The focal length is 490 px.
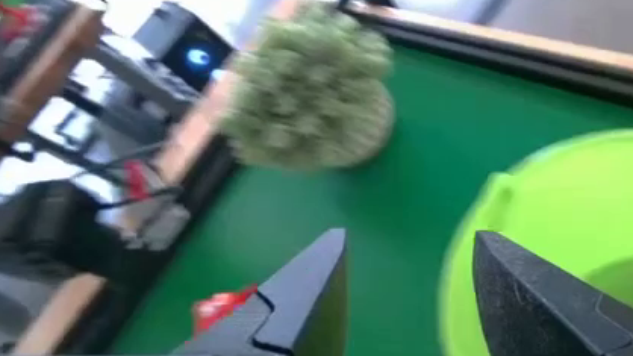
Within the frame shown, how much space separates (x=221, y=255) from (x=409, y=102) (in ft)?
0.831

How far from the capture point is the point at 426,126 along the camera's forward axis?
0.436 m

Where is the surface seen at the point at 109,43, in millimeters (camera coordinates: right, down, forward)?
(-616, -407, 1557)

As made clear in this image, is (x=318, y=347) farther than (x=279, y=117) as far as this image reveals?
No

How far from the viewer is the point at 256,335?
2.54 inches

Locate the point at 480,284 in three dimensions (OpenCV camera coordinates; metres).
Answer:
(0.033, 0.021, 0.097)

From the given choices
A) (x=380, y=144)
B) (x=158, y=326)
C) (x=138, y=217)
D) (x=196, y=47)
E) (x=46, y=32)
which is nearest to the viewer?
(x=380, y=144)

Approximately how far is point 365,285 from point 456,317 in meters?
0.182

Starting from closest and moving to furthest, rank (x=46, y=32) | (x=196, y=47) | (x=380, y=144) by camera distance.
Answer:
1. (x=380, y=144)
2. (x=46, y=32)
3. (x=196, y=47)

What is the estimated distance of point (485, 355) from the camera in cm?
21.6

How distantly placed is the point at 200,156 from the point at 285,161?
0.246 metres

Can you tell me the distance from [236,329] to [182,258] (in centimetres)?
53.9

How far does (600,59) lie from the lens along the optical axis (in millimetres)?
342

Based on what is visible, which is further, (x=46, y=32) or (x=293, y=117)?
(x=46, y=32)

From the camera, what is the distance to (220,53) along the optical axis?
202.2 cm

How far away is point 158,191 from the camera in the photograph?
62.0 cm

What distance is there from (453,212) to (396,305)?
84mm

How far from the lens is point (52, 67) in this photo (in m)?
1.427

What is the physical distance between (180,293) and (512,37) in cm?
42.4

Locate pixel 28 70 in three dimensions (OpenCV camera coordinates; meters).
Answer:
(-0.785, -0.296, 1.443)

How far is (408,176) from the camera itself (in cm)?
42.3

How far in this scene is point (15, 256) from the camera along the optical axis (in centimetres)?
50.2

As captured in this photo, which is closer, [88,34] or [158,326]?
[158,326]
